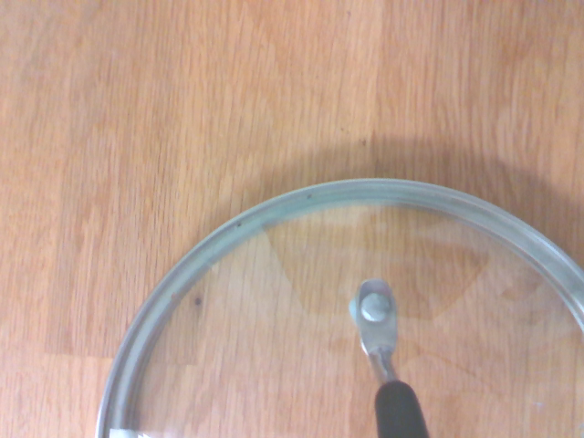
Give the depth of the point at column 157, row 268 relative to the camera. Tell me briefly.
Looks like 7.4 inches.
please estimate depth for the point at column 79, row 207
Tell me briefly.
Close to 7.4 inches.
How far do you reckon the point at column 245, row 114 is from the point at column 217, row 129? Tell me briefly.
Roughly 0.4 inches.
please estimate depth for the point at column 217, row 129
Tell me briefly.
Roughly 7.4 inches.
How far apart are the point at column 157, row 268 and the point at column 79, row 207 in real space, point to point? Tell me briefly.
Around 1.3 inches, point to point.
Compute the depth of the point at column 438, row 91 in camera coordinates. Answer in a sentence.
The point at column 438, row 91 sits about 7.3 inches away.
How far is the point at column 302, row 59 from where the picture was taken? Answer in a sentence.
I'd say 7.4 inches.
